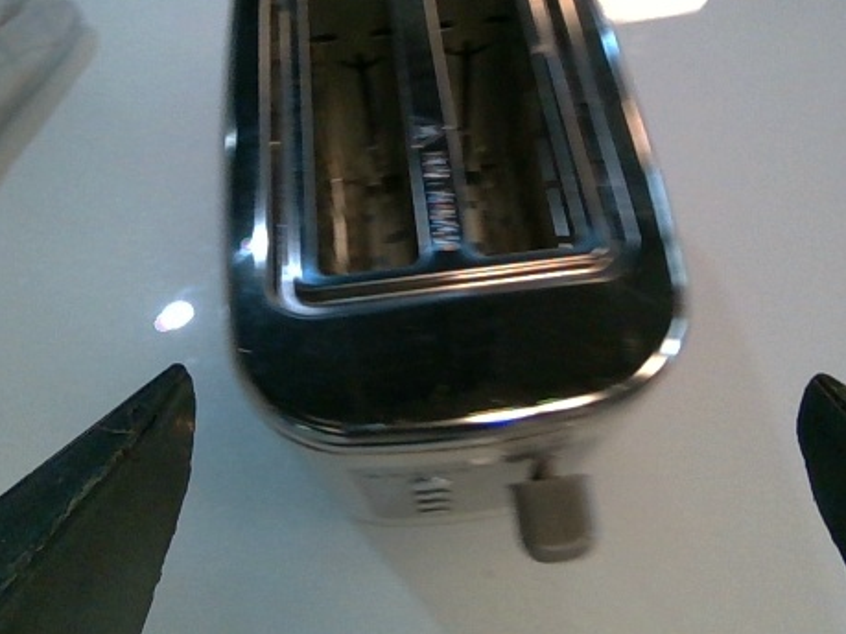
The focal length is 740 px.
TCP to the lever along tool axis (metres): 0.091
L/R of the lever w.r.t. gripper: right
